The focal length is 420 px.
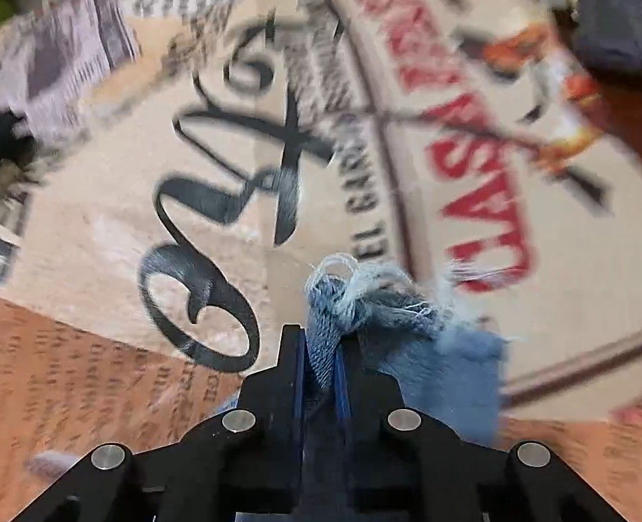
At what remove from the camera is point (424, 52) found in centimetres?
22.3

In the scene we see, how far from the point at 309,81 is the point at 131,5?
318mm

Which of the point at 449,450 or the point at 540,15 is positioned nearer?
the point at 449,450

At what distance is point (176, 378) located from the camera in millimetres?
167

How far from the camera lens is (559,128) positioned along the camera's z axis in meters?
0.20

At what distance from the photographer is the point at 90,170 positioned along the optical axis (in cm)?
20.6

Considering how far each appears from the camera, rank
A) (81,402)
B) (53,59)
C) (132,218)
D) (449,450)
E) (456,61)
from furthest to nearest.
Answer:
1. (53,59)
2. (456,61)
3. (132,218)
4. (81,402)
5. (449,450)

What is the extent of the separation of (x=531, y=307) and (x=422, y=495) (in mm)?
135

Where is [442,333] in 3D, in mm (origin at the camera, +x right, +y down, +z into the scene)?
(41, 25, 135)

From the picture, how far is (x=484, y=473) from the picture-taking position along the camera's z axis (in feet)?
0.22

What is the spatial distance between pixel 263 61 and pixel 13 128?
0.753 ft

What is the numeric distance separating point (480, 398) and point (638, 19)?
1.31 metres

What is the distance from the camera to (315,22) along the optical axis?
256mm

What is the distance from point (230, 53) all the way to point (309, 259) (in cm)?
16.9

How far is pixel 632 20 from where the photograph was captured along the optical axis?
0.80 m

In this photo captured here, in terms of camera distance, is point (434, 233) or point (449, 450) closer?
point (449, 450)

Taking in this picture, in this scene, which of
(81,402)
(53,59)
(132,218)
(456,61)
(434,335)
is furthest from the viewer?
(53,59)

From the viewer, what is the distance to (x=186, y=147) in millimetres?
203

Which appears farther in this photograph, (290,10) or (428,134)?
(290,10)

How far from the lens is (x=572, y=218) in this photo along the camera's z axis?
17.9 centimetres

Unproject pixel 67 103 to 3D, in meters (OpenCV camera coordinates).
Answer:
(-0.258, -0.157, 0.347)

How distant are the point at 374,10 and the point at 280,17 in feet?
0.26

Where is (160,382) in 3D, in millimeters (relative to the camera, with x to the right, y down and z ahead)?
(-69, 53, 167)
